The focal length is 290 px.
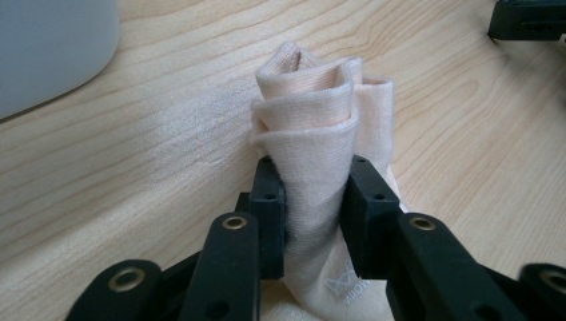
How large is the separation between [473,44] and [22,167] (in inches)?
9.91

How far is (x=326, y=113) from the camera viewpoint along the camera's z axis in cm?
7.8

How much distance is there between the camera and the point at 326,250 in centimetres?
9.1

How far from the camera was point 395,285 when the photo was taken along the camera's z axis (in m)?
0.071

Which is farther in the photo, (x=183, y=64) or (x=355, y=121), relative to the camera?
(x=183, y=64)

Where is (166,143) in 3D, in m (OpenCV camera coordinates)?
(-0.045, -0.006, 0.110)

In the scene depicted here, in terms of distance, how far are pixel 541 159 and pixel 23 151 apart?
26.1 cm

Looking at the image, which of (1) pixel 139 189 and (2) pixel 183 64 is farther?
(2) pixel 183 64

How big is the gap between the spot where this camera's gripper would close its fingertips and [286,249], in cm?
3.3

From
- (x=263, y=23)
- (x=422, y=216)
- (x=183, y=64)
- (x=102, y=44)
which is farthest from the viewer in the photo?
(x=263, y=23)

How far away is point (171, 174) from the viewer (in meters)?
0.107

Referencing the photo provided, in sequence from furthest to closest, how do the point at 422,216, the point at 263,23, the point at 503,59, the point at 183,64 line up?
the point at 503,59
the point at 263,23
the point at 183,64
the point at 422,216

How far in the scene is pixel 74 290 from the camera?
8.7cm

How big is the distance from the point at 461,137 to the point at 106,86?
0.581 ft

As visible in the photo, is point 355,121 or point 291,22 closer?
point 355,121

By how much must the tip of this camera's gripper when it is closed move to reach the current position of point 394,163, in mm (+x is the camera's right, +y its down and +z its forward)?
(45, -6, 28)

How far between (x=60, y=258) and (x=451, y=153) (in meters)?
0.177

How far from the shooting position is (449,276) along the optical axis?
0.174ft

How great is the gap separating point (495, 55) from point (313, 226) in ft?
0.669

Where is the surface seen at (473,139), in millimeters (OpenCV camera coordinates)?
(109, -12, 165)

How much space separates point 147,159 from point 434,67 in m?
0.168

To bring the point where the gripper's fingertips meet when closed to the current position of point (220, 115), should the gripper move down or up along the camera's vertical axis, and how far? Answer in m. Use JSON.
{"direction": "up", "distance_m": 0.026}

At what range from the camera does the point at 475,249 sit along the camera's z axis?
14.1 centimetres

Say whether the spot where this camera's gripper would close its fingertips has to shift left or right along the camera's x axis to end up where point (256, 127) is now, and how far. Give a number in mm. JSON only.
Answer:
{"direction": "left", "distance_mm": 18}

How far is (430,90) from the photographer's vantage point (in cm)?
16.7

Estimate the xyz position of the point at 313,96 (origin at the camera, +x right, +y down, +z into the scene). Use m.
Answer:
(0.008, -0.017, 0.076)

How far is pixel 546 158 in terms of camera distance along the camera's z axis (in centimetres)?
18.2
